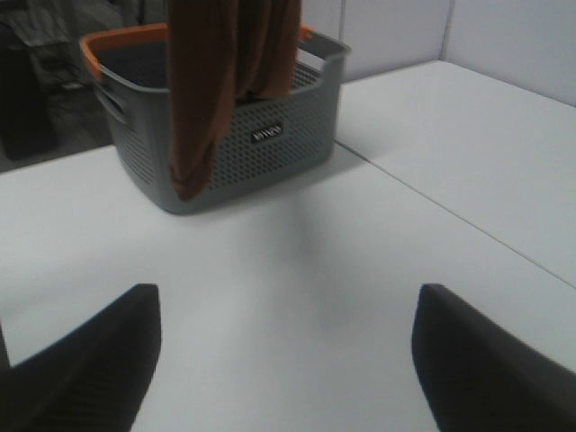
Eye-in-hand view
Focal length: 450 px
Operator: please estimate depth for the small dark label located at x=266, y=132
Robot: 0.598 m
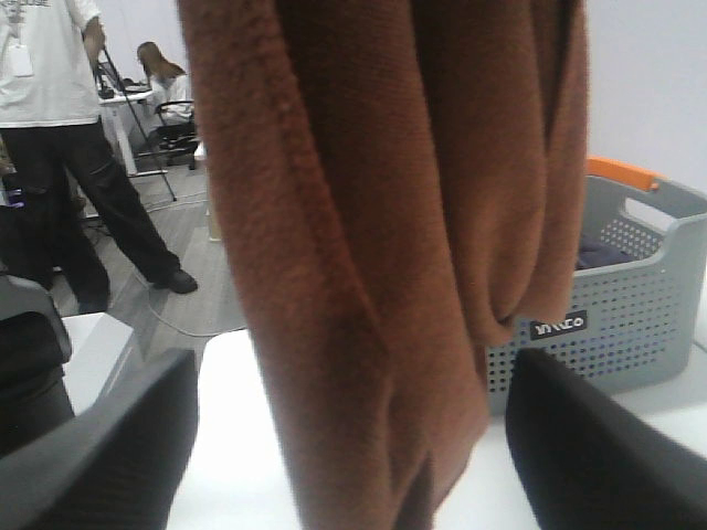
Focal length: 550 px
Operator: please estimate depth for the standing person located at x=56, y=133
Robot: 2.426 m
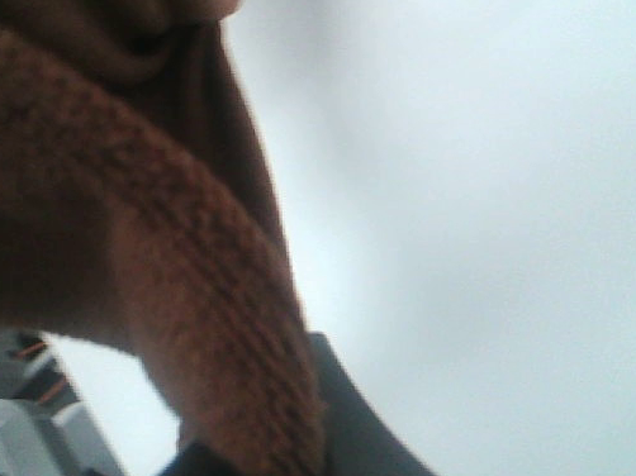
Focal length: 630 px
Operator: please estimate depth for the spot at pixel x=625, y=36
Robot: 0.417 m
